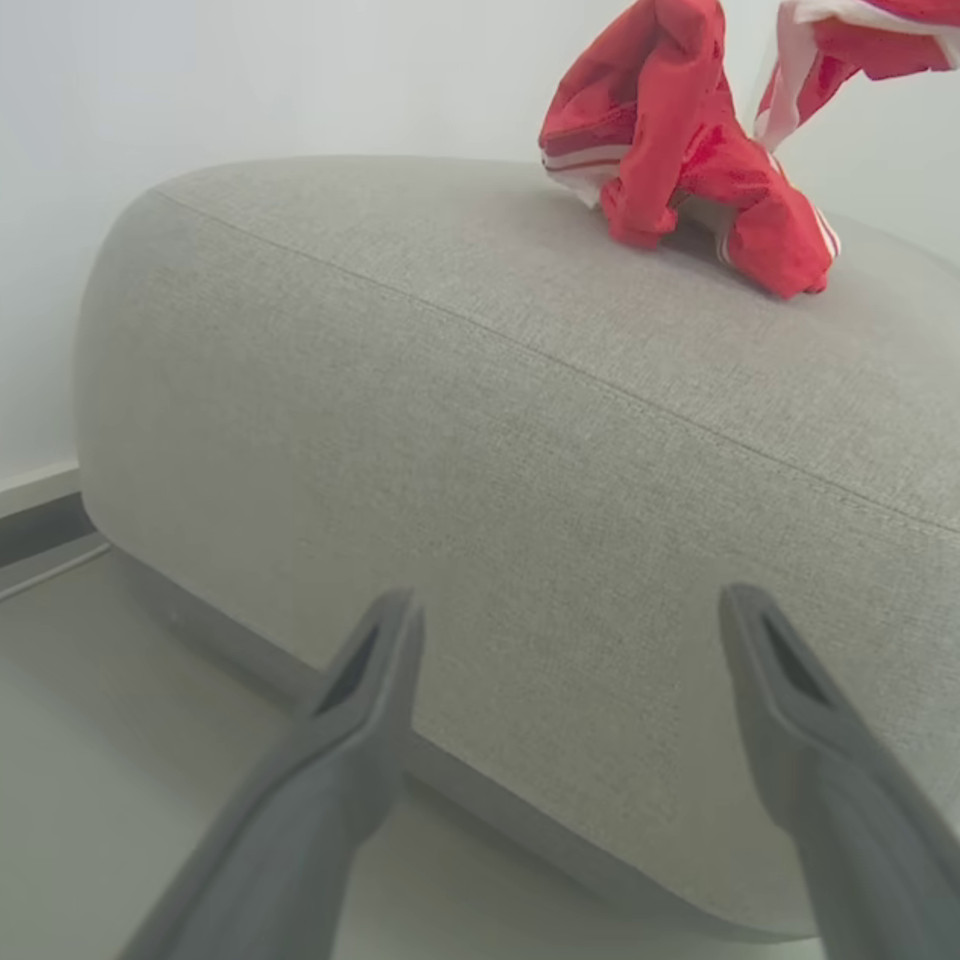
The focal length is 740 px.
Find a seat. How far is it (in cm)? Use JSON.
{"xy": [554, 429], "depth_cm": 31.9}
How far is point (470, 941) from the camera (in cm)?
43.8
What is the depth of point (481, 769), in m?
0.40
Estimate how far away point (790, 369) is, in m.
0.34
